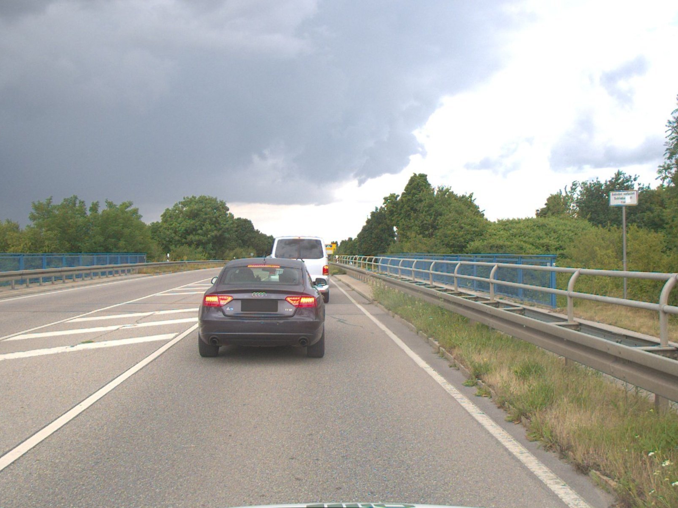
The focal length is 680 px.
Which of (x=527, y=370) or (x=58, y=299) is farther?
(x=58, y=299)

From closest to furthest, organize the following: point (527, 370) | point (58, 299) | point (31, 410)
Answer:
point (31, 410)
point (527, 370)
point (58, 299)

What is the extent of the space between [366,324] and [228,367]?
5853 millimetres

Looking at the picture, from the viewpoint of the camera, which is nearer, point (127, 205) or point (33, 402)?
point (33, 402)

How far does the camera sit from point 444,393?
756 cm

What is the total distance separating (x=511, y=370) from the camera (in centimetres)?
769

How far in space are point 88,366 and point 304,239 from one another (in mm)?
11807

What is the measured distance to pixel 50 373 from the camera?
8476 millimetres

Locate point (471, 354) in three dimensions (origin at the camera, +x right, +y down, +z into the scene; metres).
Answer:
(1.58, 1.13, 8.16)

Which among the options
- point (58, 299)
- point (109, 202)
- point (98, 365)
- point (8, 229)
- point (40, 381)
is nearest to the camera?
point (40, 381)

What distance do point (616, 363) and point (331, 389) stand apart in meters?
3.10

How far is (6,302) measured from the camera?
64.7 feet

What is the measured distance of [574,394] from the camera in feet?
20.6

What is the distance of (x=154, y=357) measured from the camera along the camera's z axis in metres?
9.72

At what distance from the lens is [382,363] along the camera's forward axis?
946 centimetres

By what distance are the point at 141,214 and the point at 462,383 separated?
151 feet

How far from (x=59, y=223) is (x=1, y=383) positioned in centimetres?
3955

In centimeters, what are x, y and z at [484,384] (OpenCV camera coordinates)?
(166, 142, 784)

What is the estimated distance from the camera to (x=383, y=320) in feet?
51.4

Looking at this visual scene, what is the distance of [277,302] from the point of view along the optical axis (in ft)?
30.1

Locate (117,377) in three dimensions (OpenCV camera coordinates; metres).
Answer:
(-2.69, 1.43, 8.23)

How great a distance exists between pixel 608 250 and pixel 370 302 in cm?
706
